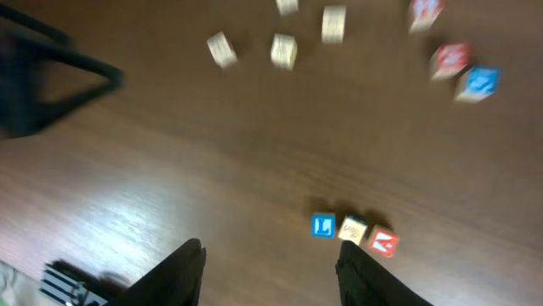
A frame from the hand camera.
Not the pixel distance, the real one: how far is pixel (349, 40) from pixel (263, 73)?
Options: 0.148 m | 0.034 m | 0.071 m | 0.016 m
Answer: 0.148 m
Measured from the camera, is pixel (392, 72) farther than pixel (143, 133)?
Options: Yes | No
Answer: No
Pixel (114, 14): less than 0.32 m from camera?
Options: No | Yes
Answer: No
In this image, which is closer: pixel (432, 216) or pixel (263, 73)?
Options: pixel (263, 73) | pixel (432, 216)
Answer: pixel (432, 216)
what is distance of pixel (211, 74) to the camera
Options: 0.876 m | 0.496 m | 1.546 m | 0.281 m
Answer: 0.496 m
What depth does the camera see pixel (349, 40) at?
Options: 1.220 m | 0.730 m | 2.038 m | 0.437 m
Answer: 0.437 m
Not the pixel distance, the real one: how far is pixel (432, 216) from pixel (143, 133)?
Options: 0.339 m | 1.155 m | 0.767 m | 0.510 m
Answer: 0.510 m
